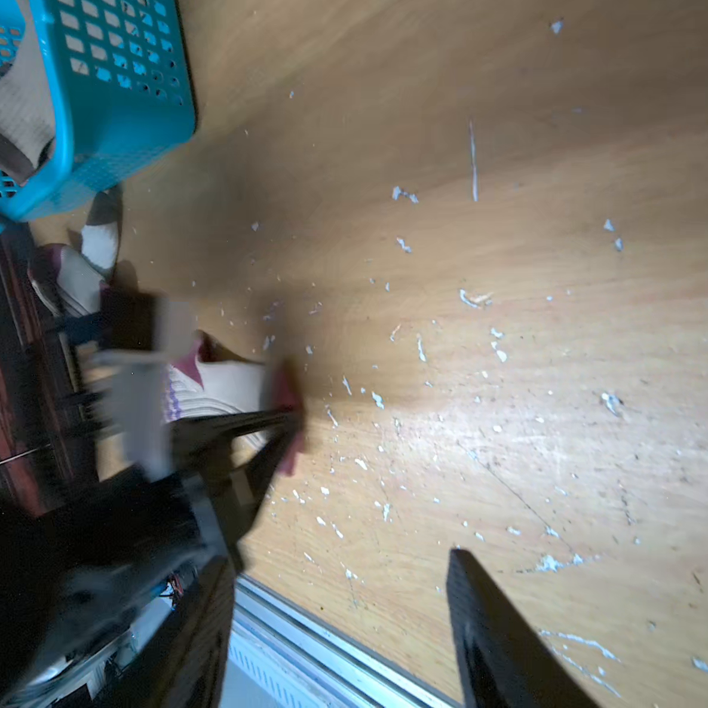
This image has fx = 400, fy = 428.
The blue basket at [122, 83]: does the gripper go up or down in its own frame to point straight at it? up
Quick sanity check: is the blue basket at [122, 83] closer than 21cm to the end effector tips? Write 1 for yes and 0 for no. 0
